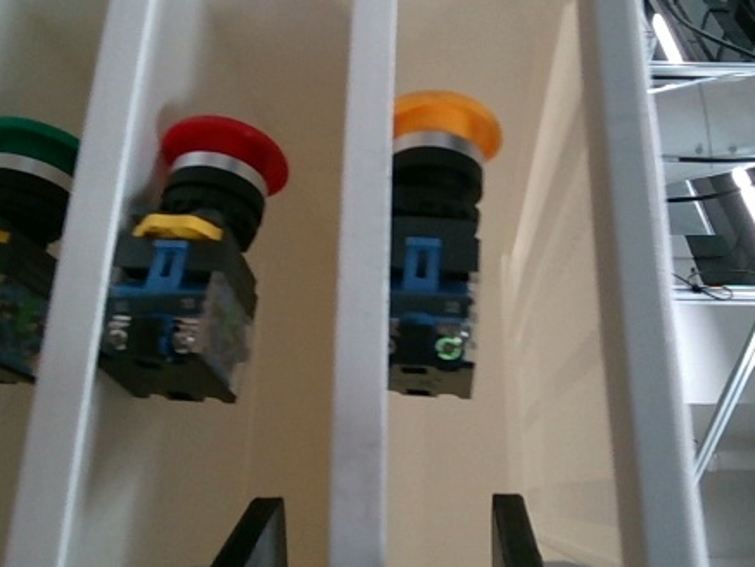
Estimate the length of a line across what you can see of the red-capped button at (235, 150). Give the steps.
True size ~ 3.5 cm
Edges: (168, 130), (287, 167)
Size in pixels = sqrt((287 - 168)**2 + (167 - 130)**2) = 125 px
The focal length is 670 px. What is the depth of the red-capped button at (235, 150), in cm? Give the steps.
Depth = focal length * true size / size in pixels = 670 * 3.5 / 125 = 18.8 cm
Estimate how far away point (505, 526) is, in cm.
14.0
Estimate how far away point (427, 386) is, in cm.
17.1
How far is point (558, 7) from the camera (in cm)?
23.3
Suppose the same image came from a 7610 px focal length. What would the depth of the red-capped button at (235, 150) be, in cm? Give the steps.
Depth = focal length * true size / size in pixels = 7610 * 3.5 / 125 = 213.1 cm
